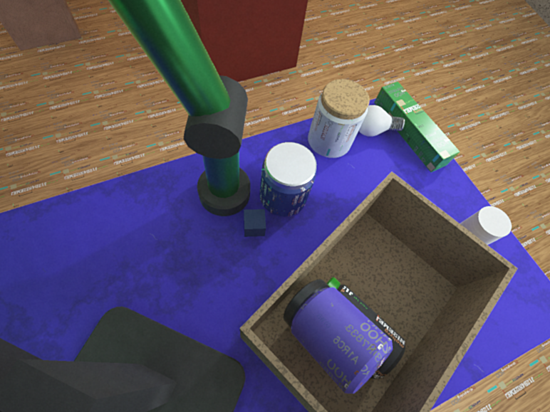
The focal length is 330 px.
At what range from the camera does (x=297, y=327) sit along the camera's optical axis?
14.84 inches

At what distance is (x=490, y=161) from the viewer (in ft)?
6.035

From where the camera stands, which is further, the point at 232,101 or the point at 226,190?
the point at 226,190

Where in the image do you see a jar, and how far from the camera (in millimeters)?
(287,178), 473 millimeters

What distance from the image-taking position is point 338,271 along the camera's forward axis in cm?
52.7

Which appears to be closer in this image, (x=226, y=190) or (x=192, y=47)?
(x=192, y=47)

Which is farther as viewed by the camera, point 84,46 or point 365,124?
point 84,46

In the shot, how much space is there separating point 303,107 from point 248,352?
1638 millimetres

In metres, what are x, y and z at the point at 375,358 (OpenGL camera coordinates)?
(0.101, -0.153, -0.333)

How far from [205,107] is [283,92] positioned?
5.520 feet

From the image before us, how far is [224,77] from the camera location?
384mm

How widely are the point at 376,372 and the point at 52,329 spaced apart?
1.448ft

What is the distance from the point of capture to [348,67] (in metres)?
2.070

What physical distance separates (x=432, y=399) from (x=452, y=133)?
6.143ft

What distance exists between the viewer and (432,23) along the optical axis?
234.3 cm

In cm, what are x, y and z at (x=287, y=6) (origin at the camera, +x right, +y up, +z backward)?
(6.1, 99.3, -163.8)

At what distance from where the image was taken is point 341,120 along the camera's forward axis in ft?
1.749

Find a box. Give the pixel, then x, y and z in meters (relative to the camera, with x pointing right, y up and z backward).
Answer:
(417, 127), at (0.265, 0.146, -0.619)

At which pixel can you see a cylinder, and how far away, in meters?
[488,224], 0.503 meters

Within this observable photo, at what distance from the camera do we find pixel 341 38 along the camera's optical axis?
2187mm
